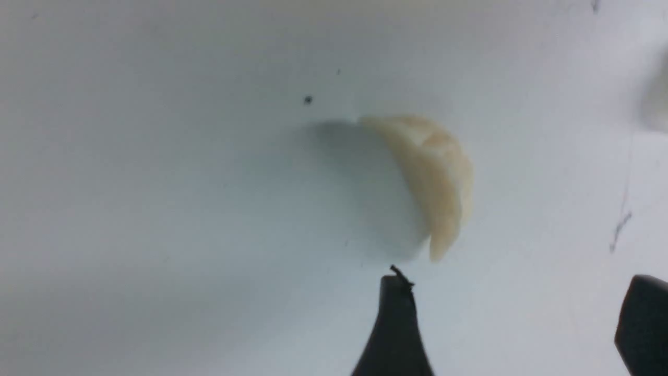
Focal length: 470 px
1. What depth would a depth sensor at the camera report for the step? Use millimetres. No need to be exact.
I can't answer that: there isn't a step in the photo.
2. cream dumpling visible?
yes
